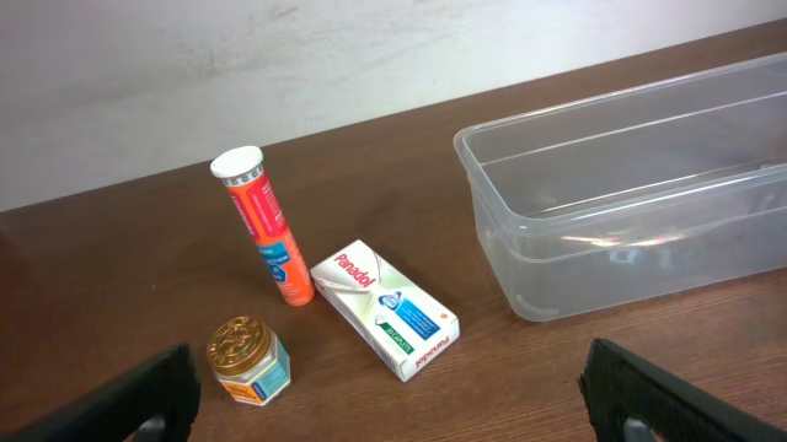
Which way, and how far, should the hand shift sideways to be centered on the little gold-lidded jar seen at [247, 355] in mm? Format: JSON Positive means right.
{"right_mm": -89}
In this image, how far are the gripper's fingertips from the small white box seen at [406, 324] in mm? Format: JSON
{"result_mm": 176}
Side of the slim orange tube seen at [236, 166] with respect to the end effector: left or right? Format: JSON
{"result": "left"}
